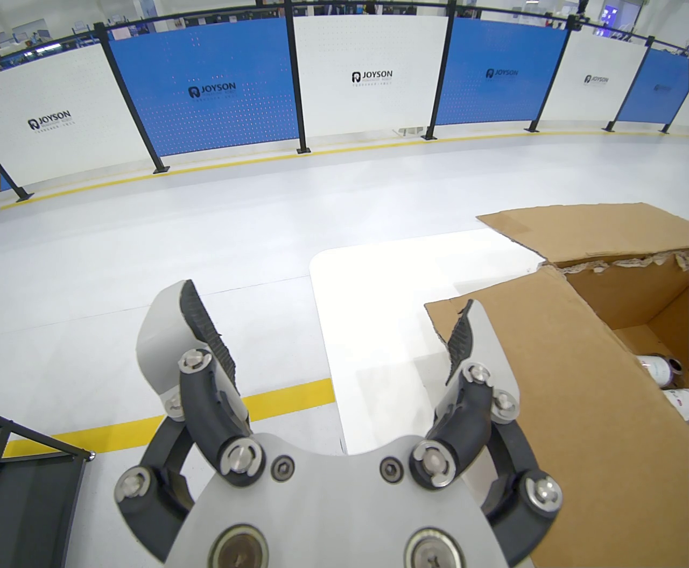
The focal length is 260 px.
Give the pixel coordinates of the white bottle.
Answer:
(652, 366)

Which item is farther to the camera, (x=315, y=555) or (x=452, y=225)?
(x=452, y=225)

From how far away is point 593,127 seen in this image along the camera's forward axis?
331.1 centimetres

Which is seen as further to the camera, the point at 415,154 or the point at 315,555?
the point at 415,154

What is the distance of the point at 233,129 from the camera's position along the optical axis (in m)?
2.380

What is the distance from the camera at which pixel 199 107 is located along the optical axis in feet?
7.196

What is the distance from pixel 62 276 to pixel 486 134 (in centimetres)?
416.9

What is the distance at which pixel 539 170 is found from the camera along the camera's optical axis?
2314 mm

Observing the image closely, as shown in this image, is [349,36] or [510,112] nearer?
[349,36]

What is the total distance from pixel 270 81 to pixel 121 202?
164.6 cm

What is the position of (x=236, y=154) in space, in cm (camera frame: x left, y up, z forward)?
(97.2, 135.6, 253.8)

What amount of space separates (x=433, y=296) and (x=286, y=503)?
15.39 inches

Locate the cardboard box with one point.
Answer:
[587, 377]

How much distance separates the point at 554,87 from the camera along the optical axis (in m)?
2.795

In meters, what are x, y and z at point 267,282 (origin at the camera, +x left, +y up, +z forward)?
(0.357, 0.040, 1.403)

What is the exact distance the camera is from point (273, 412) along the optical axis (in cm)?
94.5

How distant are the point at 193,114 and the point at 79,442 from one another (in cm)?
253.7

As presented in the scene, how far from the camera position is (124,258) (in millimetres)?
1560

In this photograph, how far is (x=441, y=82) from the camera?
2483 mm
